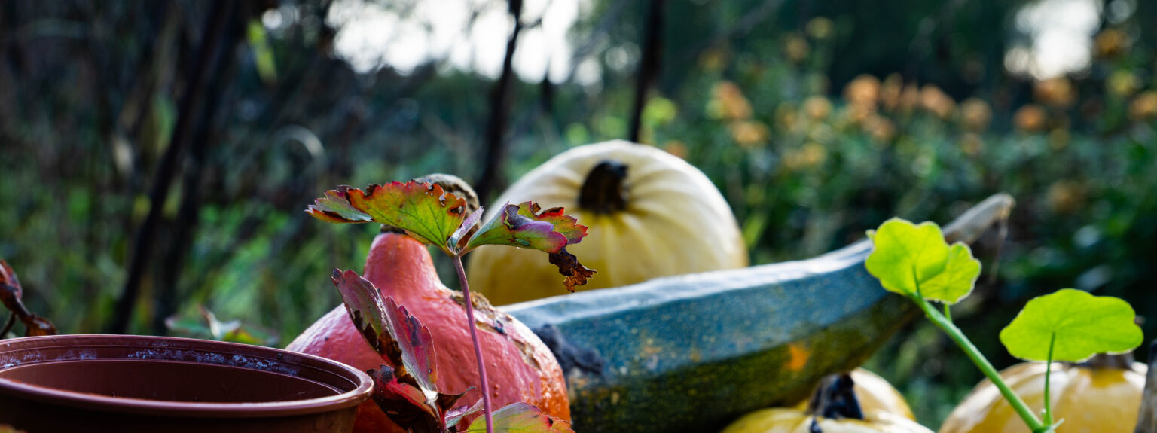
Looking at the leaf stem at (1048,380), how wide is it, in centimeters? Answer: 0.3 cm.
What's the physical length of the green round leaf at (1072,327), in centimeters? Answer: 6.3 cm.
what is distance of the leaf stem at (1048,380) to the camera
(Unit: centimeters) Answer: 53.4 cm.
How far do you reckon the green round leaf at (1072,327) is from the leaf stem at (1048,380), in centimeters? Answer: 3.8 cm.
